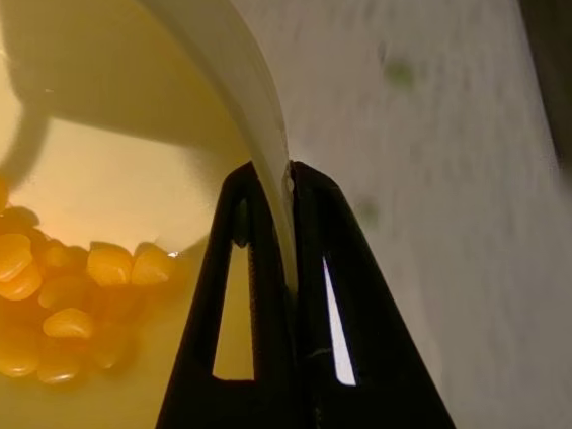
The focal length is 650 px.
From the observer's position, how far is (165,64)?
147 millimetres

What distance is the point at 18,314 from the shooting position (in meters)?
0.164

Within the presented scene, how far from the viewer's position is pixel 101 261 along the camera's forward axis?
16.8 cm

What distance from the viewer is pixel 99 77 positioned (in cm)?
15.3

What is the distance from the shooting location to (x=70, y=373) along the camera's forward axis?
163 mm

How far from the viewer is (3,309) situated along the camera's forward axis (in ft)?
0.536

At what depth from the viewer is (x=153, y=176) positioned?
0.164 m

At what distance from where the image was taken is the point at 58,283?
16.7cm

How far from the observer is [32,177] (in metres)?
0.167
